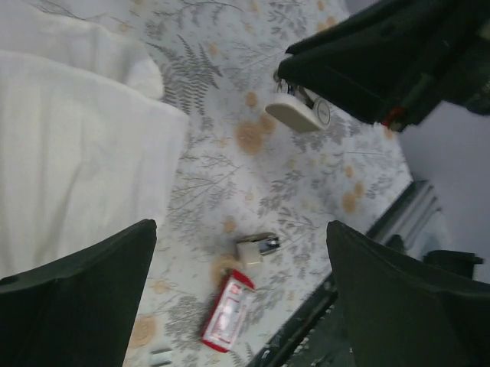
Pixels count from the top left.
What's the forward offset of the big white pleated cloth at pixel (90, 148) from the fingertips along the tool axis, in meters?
0.100 m
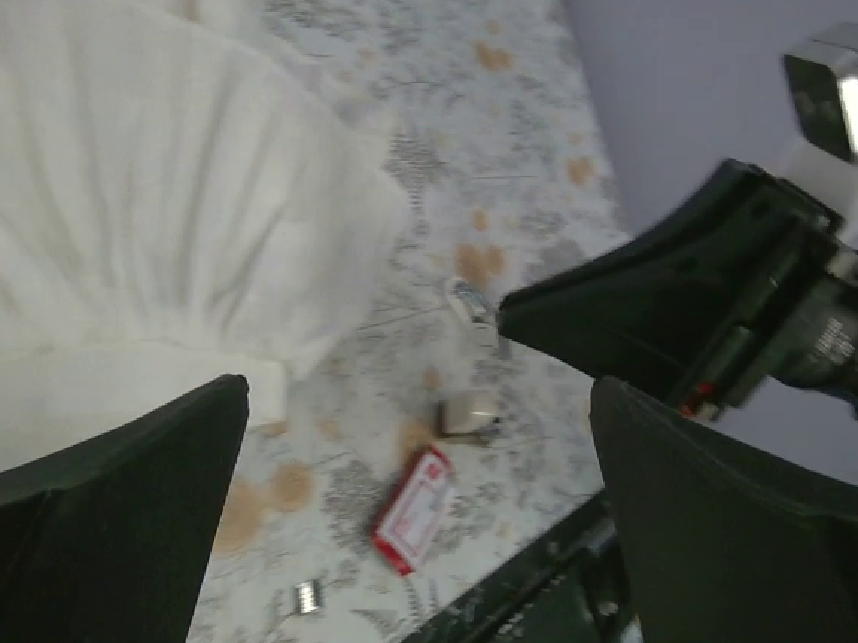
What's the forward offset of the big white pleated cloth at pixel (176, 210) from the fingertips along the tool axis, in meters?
0.144 m
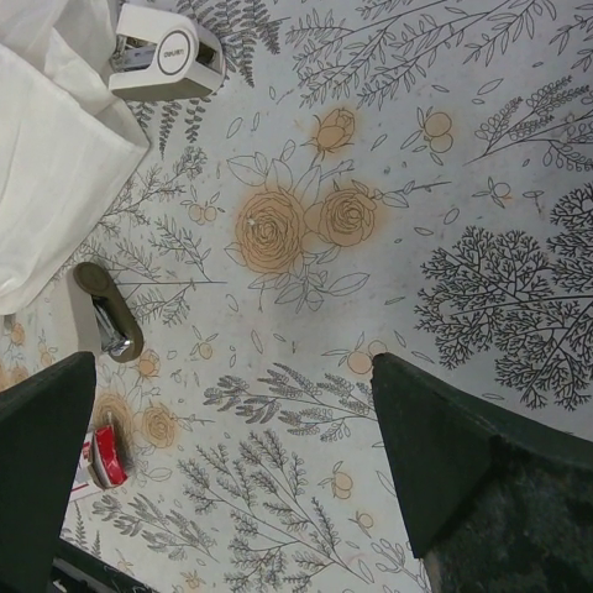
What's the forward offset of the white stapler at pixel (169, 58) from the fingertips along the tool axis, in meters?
0.158 m
